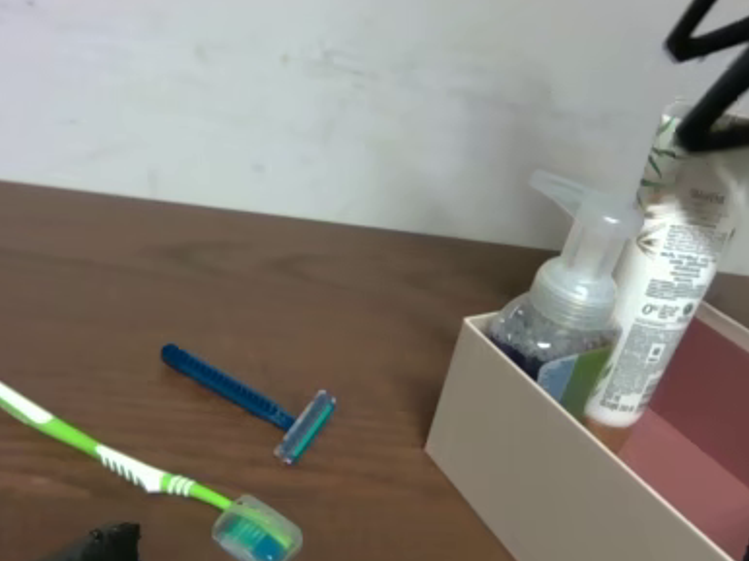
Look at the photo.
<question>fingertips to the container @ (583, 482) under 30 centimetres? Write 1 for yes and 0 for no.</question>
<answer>1</answer>
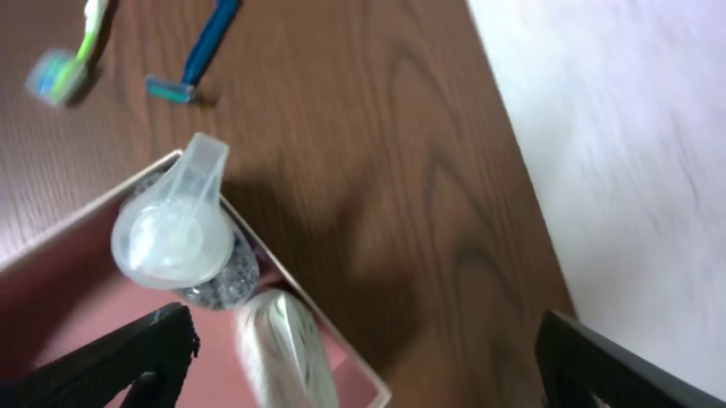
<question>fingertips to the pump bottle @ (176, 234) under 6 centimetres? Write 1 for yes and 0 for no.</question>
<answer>0</answer>
